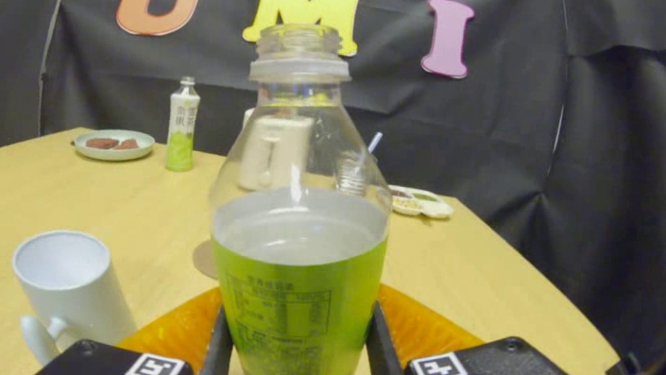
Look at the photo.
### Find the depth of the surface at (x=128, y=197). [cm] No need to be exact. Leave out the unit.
38

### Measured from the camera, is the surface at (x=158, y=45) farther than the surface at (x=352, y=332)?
Yes.

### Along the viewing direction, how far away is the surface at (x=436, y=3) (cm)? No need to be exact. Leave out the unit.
68

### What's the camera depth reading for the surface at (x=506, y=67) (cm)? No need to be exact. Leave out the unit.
72

